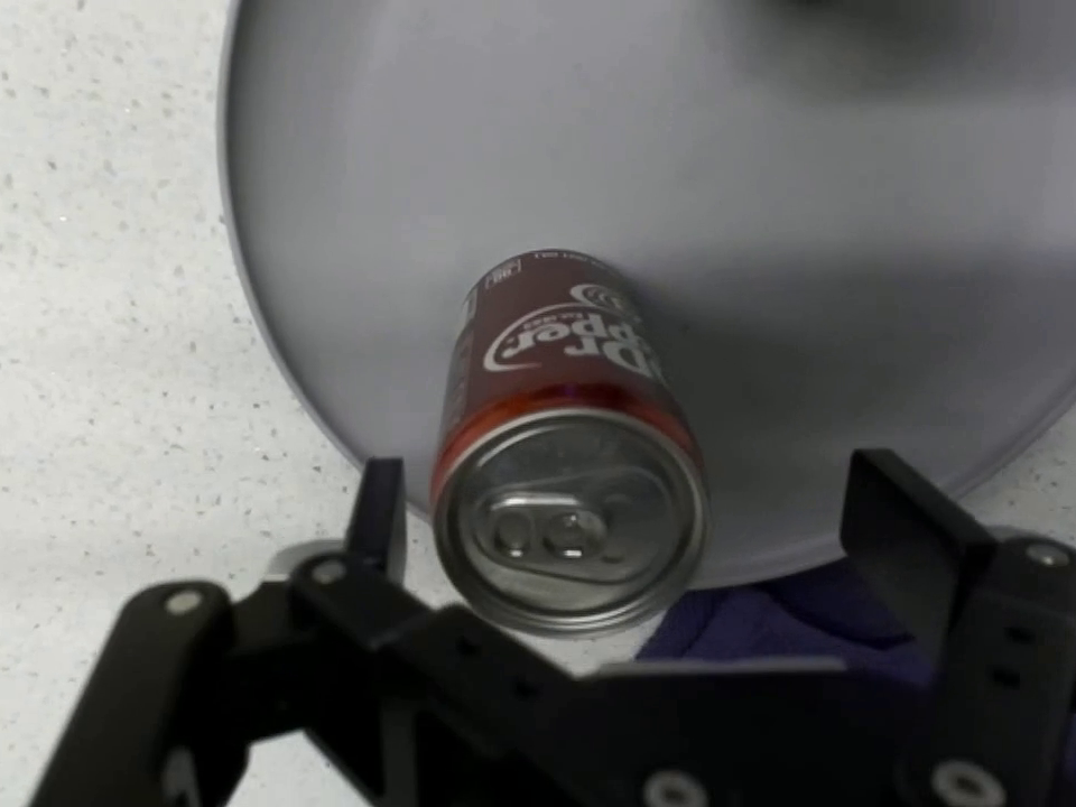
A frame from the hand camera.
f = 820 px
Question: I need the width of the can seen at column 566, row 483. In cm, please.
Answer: 4.9 cm.

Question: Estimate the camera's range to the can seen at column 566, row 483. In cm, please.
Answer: 15.5 cm.

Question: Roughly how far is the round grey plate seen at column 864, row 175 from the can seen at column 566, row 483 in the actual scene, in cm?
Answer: 14.6 cm.

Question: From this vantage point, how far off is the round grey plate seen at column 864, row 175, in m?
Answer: 0.233 m.

